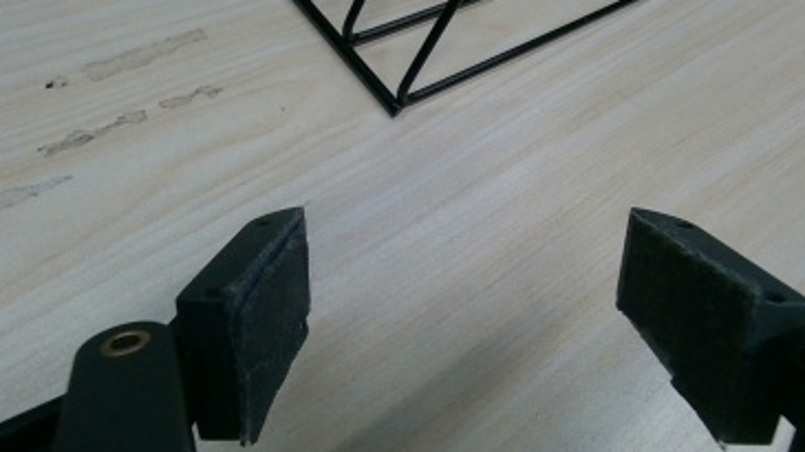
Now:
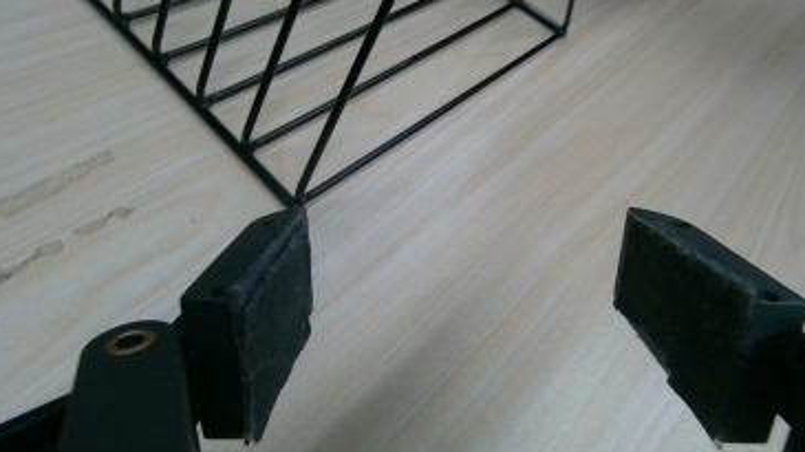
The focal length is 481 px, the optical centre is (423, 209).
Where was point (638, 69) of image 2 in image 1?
[794, 13]
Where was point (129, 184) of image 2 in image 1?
[219, 63]
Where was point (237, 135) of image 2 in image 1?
[337, 28]
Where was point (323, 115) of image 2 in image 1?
[429, 20]
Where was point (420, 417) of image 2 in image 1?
[523, 355]
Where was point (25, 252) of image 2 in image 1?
[108, 117]
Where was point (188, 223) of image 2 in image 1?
[278, 111]
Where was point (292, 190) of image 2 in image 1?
[393, 90]
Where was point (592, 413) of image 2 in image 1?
hidden
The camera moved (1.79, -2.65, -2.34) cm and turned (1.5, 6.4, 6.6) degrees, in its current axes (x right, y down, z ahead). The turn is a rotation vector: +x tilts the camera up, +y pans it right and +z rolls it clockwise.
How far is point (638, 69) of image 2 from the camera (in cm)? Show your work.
Same point in image 1: (794, 13)
Lens distortion: small
Without the rotation = (794, 13) rotated by (-1.5, -6.4, -6.6) degrees = (690, 6)
Disparity in y = 6 - 69 = -63 px
Pixels from centre = 6 - 209 = -203 px
Depth = (focal length · move down - pixels from centre · move ahead) / disparity = (481 · (-2.65) - (-203) · (-2.34)) / (-63) = (-1274.65 - 475.02) / (-63) = -1749.67 / (-63) = 27.8 cm
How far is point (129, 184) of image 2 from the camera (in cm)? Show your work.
Same point in image 1: (219, 63)
Lens distortion: small
Without the rotation = (219, 63) rotated by (-1.5, -6.4, -6.6) degrees = (138, 97)
Disparity in y = 97 - 184 = -87 px
Pixels from centre = 97 - 209 = -112 px
Depth = (focal length · move down - pixels from centre · move ahead) / disparity = (481 · (-2.65) - (-112) · (-2.34)) / (-87) = (-1274.65 - 262.08) / (-87) = -1536.73 / (-87) = 17.7 cm
